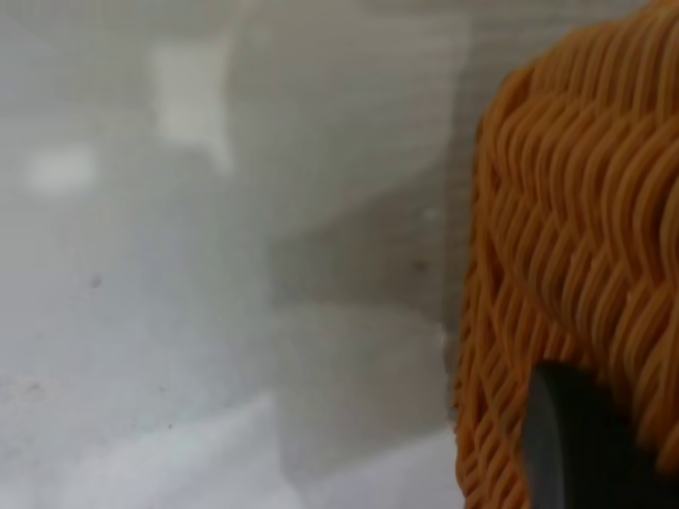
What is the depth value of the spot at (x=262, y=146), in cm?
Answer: 18cm
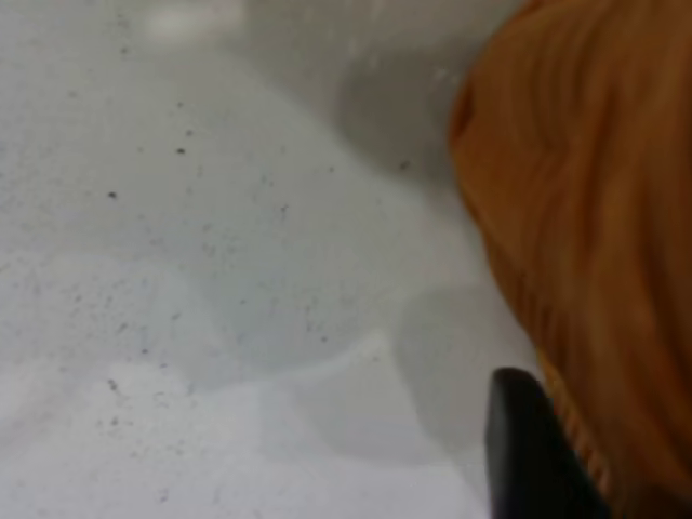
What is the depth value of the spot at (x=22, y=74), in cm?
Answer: 12cm
